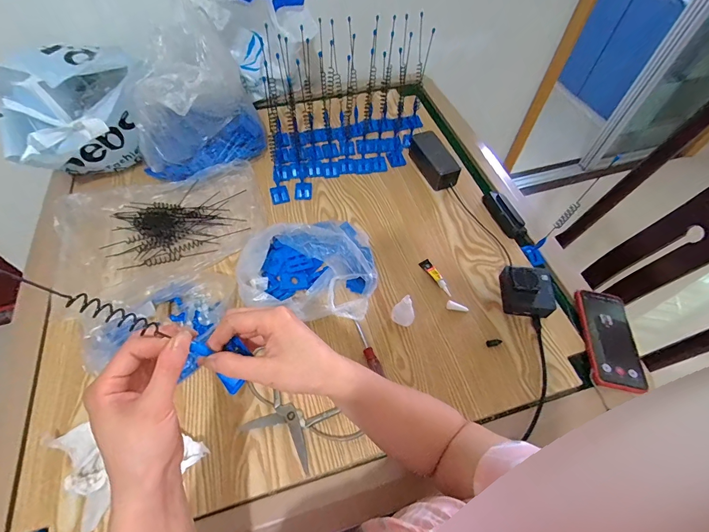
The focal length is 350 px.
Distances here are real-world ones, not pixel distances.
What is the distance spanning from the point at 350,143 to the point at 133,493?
0.72 meters

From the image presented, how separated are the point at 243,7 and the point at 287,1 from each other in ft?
0.29

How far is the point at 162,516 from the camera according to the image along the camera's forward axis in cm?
25.9

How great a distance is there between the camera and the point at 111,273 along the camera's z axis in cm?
60.4

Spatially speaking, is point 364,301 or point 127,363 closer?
point 127,363

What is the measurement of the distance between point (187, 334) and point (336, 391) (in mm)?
131

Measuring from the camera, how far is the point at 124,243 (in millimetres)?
643

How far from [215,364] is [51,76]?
680mm

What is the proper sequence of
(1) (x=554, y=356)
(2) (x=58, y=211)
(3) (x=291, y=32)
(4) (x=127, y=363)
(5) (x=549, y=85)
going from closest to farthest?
1. (4) (x=127, y=363)
2. (1) (x=554, y=356)
3. (2) (x=58, y=211)
4. (3) (x=291, y=32)
5. (5) (x=549, y=85)

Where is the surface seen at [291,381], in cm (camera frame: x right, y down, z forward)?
(-5.2, 9.5, 28.9)

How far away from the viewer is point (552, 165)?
7.030ft

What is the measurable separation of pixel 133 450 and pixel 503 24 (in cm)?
152.9

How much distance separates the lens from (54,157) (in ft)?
1.98

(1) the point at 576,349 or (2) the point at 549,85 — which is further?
(2) the point at 549,85

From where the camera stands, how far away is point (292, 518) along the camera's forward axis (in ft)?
1.42

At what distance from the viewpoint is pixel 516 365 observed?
0.54 metres

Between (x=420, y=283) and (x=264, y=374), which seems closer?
(x=264, y=374)

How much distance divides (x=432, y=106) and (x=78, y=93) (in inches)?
29.76

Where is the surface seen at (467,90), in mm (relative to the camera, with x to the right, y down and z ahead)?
(467, -724, 1457)

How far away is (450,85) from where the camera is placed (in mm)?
1493

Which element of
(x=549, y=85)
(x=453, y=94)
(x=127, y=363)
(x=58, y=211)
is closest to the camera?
(x=127, y=363)

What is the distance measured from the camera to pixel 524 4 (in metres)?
1.13

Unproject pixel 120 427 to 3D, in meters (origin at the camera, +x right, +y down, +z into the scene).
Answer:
(-0.163, 0.113, 0.246)
